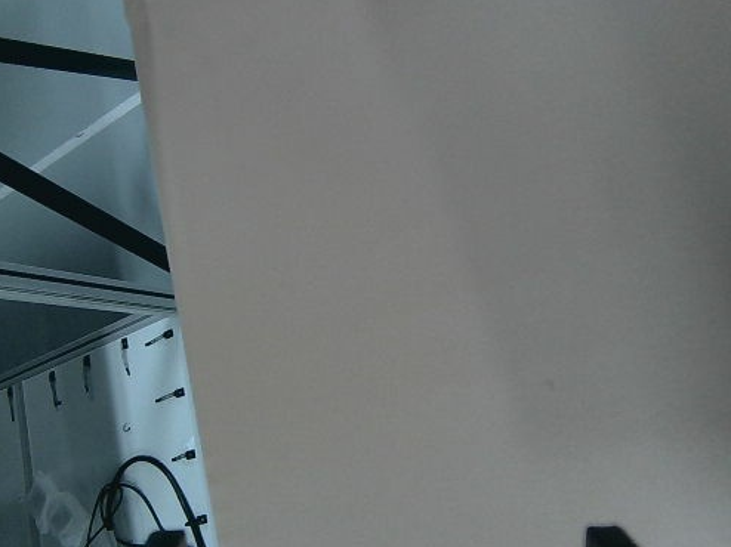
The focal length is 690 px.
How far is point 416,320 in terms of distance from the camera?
1.362ft

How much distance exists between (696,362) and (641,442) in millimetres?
47

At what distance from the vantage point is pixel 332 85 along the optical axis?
0.464 metres

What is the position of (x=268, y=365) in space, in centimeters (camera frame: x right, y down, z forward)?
(-6.5, 6.2, 46.0)

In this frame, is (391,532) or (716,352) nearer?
(716,352)

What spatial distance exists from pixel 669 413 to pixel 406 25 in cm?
27.8

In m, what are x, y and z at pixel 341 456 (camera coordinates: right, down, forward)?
(-0.015, 0.113, 0.422)

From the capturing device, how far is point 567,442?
36.2 centimetres

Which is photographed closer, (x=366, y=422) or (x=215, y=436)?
(x=366, y=422)

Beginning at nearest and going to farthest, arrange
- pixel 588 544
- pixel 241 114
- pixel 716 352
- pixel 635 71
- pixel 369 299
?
pixel 588 544 → pixel 716 352 → pixel 635 71 → pixel 369 299 → pixel 241 114

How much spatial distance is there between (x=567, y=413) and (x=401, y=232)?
5.65 inches

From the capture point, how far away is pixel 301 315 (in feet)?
1.484

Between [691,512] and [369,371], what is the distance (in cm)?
18.6

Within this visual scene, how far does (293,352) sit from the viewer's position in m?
0.451

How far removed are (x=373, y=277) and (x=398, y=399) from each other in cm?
7.8

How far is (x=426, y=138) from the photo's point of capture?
0.429 m

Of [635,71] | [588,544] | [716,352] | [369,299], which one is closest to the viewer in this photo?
[588,544]

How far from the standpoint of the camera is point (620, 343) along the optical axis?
0.359 m

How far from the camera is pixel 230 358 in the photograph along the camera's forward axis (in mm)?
476

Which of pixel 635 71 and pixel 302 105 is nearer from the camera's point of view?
pixel 635 71

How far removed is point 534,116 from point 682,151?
0.267 ft

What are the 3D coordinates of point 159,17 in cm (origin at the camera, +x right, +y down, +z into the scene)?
(-16.6, -20.7, 55.3)

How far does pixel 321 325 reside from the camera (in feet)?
1.457
